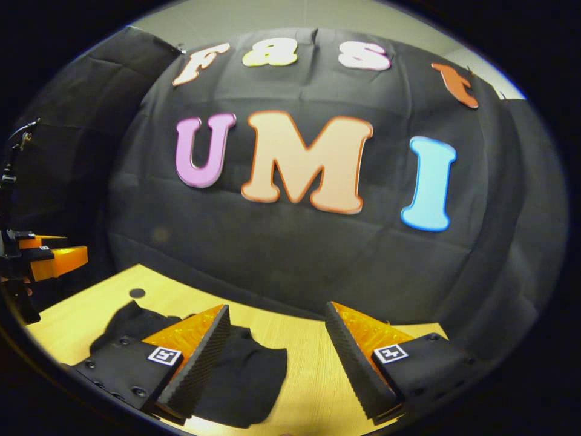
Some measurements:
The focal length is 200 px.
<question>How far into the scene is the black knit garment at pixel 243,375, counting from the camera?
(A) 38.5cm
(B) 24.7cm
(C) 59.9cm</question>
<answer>(B) 24.7cm</answer>
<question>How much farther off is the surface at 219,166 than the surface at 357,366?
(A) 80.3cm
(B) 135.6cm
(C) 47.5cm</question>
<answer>(C) 47.5cm</answer>
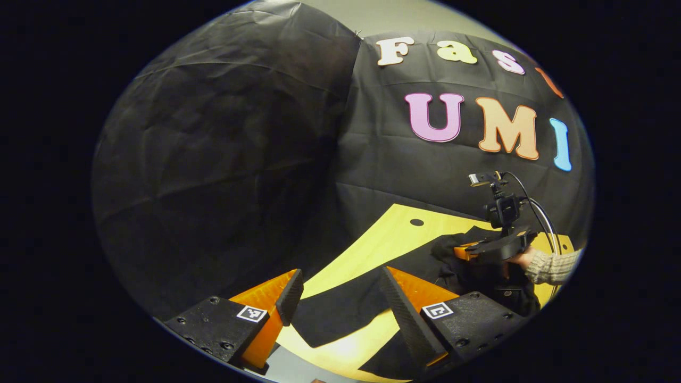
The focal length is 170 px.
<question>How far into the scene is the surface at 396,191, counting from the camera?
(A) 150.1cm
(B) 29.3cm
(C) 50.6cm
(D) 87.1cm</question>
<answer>(D) 87.1cm</answer>
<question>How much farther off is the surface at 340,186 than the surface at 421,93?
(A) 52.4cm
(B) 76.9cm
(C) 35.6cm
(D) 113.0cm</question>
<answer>(C) 35.6cm</answer>
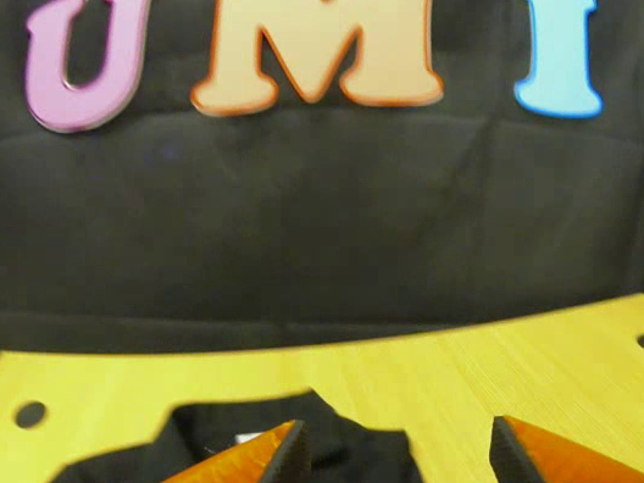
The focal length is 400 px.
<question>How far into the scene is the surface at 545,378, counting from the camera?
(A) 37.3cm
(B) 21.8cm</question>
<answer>(A) 37.3cm</answer>
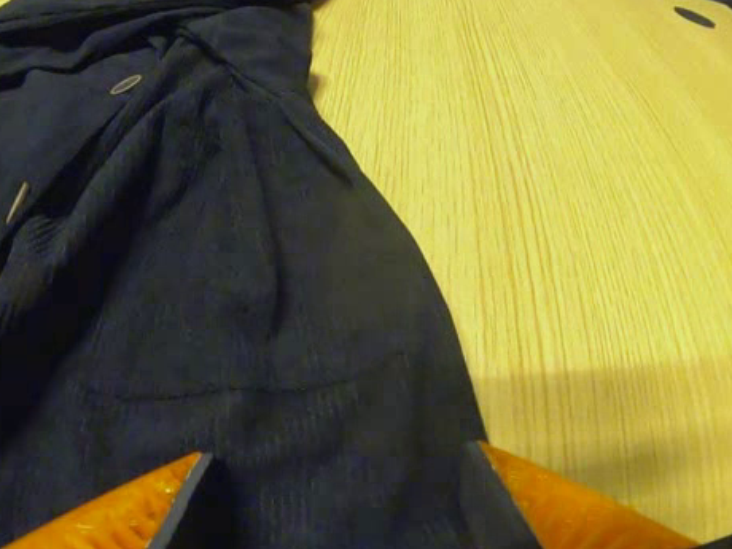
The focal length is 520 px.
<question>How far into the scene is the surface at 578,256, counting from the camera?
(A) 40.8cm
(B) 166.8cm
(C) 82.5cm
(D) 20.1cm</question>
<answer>(D) 20.1cm</answer>
